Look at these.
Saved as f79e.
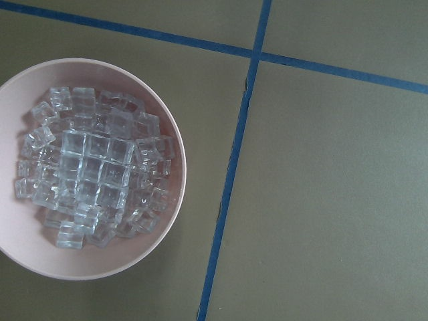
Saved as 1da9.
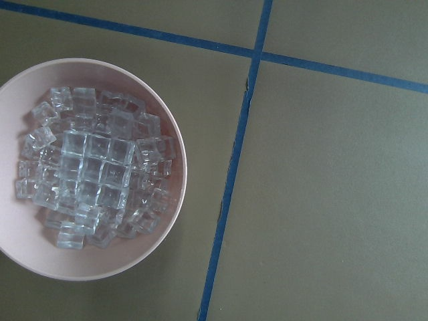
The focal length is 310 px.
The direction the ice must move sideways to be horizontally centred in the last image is right.
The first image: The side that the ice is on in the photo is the left.
